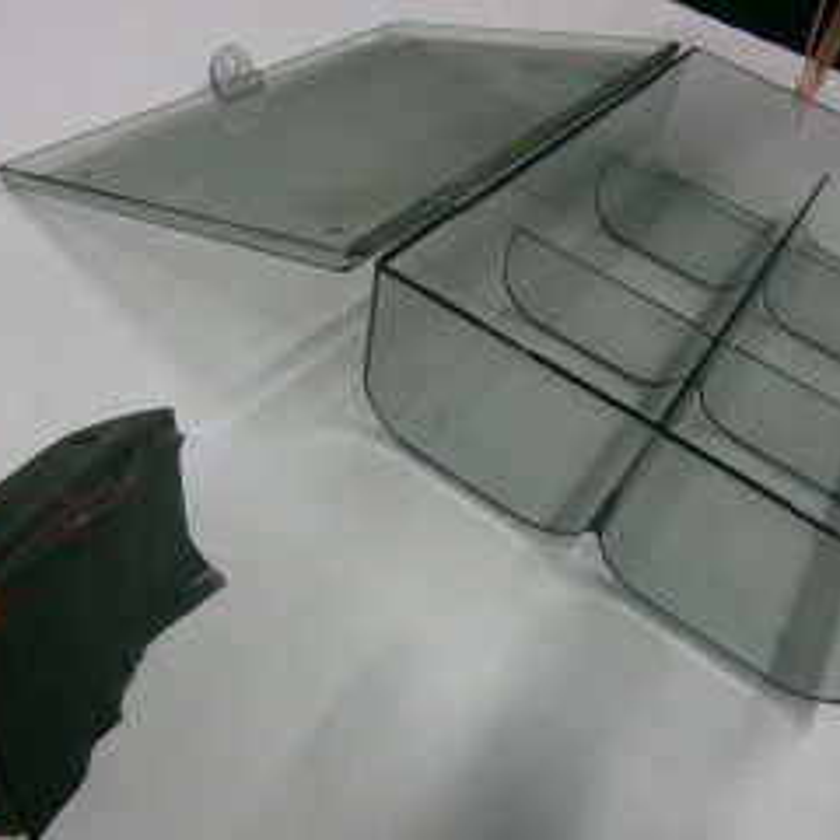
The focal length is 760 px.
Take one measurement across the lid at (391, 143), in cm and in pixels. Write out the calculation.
True size: about 14.6 cm
Opposite edges: (50, 193), (594, 114)
Apparent size = sqrt((594 - 50)^2 + (193 - 114)^2) = 550 px
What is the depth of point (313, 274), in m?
0.208
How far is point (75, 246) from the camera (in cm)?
19.7
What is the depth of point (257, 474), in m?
0.162
